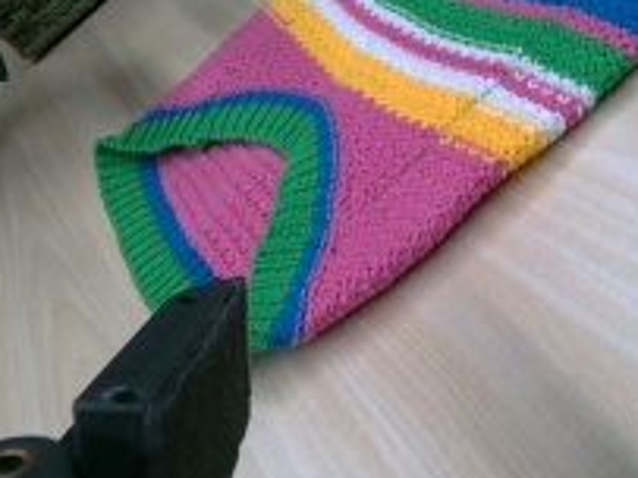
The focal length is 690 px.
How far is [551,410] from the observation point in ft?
0.467

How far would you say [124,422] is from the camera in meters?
0.061

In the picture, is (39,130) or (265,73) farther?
(39,130)

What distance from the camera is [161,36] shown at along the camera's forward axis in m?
0.354

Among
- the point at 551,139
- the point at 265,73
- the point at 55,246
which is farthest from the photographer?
the point at 55,246

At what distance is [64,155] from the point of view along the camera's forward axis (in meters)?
0.337

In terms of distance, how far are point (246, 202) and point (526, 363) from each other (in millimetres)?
115

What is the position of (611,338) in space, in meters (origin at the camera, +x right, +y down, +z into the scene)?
(0.065, 0.022, 0.144)

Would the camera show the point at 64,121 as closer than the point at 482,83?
No

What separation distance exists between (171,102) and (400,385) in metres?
0.172

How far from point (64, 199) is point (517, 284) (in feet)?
0.717

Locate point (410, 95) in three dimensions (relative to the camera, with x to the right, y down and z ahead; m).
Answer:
(0.029, -0.044, 0.213)

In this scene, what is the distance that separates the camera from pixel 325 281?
0.602 ft

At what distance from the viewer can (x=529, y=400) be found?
5.76 inches

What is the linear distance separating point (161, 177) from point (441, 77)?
0.120 meters

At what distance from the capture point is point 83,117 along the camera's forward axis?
349mm

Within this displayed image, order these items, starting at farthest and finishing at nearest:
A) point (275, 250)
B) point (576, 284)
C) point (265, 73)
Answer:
point (265, 73) > point (275, 250) > point (576, 284)

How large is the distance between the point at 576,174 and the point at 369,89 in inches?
3.10

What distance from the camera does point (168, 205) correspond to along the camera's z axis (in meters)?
0.261

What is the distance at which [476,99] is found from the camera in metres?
0.196

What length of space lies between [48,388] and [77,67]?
20.8 cm

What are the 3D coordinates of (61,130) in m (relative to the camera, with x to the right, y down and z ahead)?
(-0.126, -0.053, 0.354)

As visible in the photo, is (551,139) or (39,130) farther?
(39,130)
